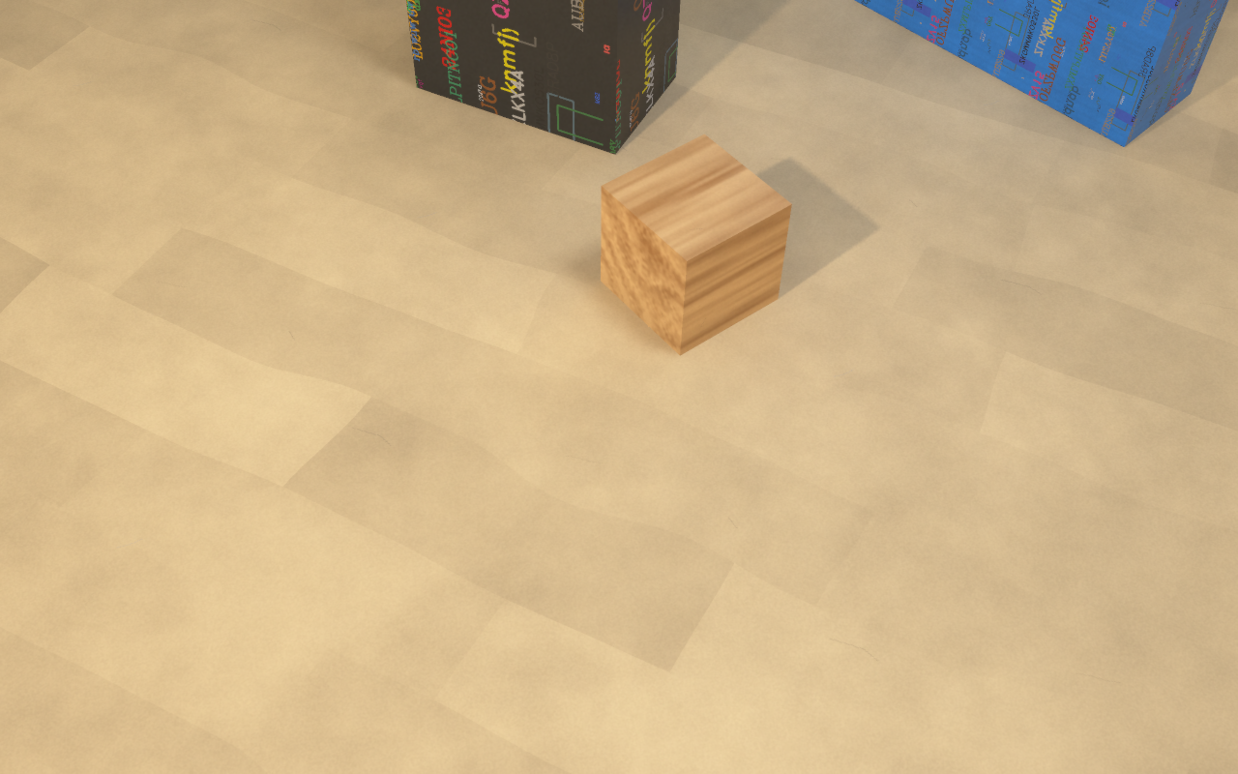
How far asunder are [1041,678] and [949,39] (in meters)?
0.33

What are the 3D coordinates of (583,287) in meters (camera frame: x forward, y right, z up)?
(0.546, -0.014, 0.040)

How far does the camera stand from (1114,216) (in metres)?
0.58

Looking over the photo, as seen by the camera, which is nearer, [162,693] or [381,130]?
[162,693]

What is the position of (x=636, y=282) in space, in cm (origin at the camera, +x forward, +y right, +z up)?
(52.3, 0.7, 4.0)

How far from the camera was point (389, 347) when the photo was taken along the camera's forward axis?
0.52m

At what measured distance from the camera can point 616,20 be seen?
54.6 centimetres

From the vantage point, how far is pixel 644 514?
18.68 inches

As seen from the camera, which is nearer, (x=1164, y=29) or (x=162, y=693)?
(x=162, y=693)

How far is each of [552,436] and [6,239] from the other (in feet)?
0.81

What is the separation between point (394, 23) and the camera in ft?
2.16

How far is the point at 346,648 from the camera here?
439 mm

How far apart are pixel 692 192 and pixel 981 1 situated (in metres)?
0.20

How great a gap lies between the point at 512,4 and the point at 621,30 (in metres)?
0.05

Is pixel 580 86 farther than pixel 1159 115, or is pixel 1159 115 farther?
pixel 1159 115

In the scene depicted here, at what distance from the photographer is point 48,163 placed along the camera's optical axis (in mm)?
589

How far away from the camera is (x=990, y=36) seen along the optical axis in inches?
24.69
